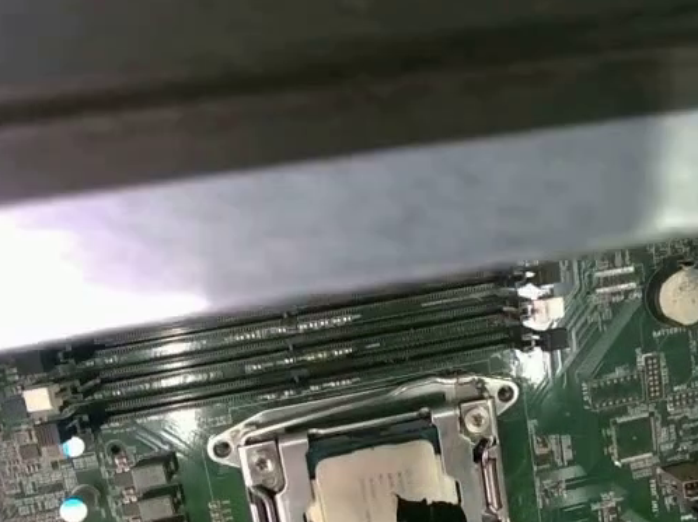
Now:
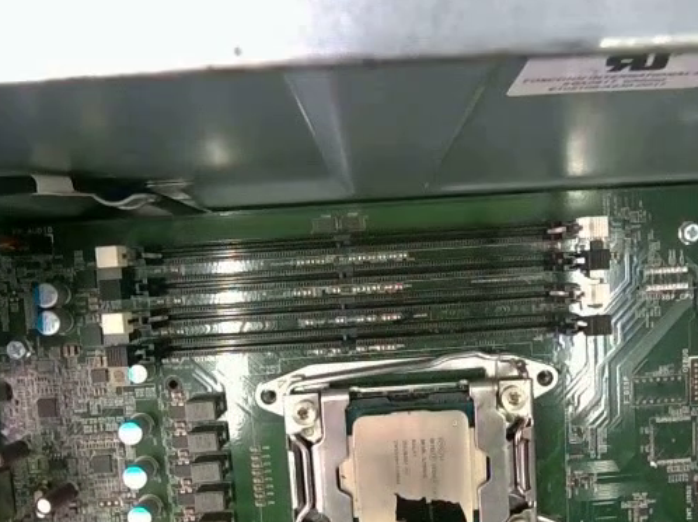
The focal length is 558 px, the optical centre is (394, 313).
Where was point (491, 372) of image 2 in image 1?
[451, 396]
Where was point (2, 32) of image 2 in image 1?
out of view
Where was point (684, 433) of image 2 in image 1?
[644, 429]
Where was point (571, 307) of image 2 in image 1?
[525, 322]
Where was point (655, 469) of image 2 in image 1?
[619, 468]
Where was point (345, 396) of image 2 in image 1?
[304, 440]
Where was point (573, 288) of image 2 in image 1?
[526, 304]
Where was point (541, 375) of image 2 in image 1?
[502, 392]
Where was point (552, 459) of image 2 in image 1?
[521, 473]
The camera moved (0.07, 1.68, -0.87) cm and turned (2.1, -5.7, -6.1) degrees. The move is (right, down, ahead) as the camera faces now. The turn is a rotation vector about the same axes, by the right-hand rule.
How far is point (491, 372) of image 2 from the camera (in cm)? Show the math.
In image 1: (451, 396)
Lens distortion: small
Corrected for the turn = (451, 396) rotated by (-2.1, 5.7, 6.1) degrees = (498, 427)
Parallax in y = 427 - 372 = 55 px
Pixels from centre = 427 - 313 = 114 px
Depth = (focal length * move down - pixels from centre * move ahead) / parallax = (558 * 1.68 - 114 * (-0.87)) / 55 = (937.44 - (-99.18)) / 55 = 1036.62 / 55 = 18.8 cm
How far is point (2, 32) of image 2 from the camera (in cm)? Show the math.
In image 1: out of view, so can't triangulate
Estimated depth ~ 3.6 cm
